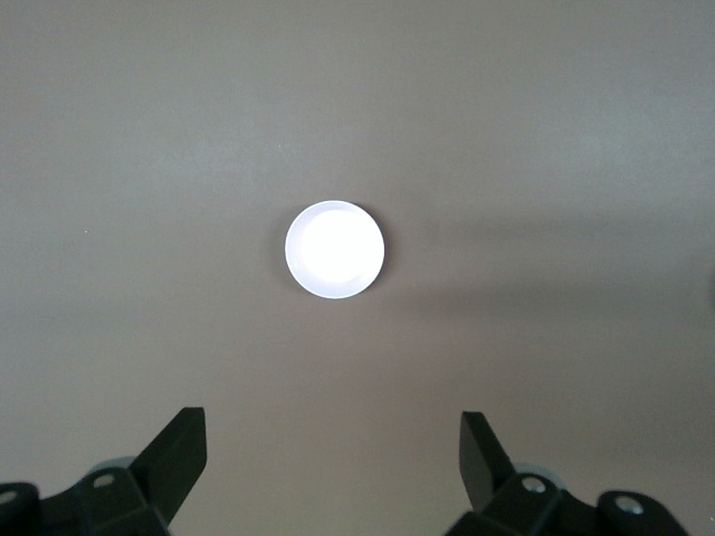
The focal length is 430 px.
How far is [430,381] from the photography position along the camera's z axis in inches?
23.44

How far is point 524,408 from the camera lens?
0.597 metres

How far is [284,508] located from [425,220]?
1.542 ft

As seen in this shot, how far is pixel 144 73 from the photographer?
532 mm

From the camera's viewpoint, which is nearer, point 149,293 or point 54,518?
point 54,518

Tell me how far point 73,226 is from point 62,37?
0.761 feet

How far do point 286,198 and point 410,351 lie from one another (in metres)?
0.262

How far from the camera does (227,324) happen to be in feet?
1.939

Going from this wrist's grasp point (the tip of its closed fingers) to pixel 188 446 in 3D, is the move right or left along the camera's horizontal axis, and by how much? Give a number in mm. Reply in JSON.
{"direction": "left", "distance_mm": 44}

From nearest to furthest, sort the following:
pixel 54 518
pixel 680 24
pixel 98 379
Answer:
pixel 54 518
pixel 680 24
pixel 98 379

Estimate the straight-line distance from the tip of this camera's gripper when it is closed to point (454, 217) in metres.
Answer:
0.432

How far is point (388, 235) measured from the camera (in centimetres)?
56.1

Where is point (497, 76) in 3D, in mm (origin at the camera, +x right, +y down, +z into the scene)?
(165, -237, 520)

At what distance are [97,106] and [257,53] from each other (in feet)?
0.706

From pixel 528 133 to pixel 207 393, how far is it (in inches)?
21.73

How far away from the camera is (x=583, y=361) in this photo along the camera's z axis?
58.2 centimetres

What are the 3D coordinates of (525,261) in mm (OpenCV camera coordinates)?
(214, -14, 561)

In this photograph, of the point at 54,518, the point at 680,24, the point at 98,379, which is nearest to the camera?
the point at 54,518

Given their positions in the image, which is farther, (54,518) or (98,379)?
(98,379)

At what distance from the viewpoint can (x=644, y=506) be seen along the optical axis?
95 millimetres

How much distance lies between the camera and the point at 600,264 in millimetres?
558

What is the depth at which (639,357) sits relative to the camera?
1.897 ft

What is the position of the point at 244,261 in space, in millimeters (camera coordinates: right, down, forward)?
(-155, -15, 574)

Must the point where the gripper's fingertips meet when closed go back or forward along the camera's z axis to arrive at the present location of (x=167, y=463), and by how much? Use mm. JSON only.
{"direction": "back", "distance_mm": 43}

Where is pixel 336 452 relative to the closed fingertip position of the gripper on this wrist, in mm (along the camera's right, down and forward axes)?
(-24, 197, 457)

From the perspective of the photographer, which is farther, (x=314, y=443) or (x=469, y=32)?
(x=314, y=443)

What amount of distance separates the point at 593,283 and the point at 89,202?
2.196ft
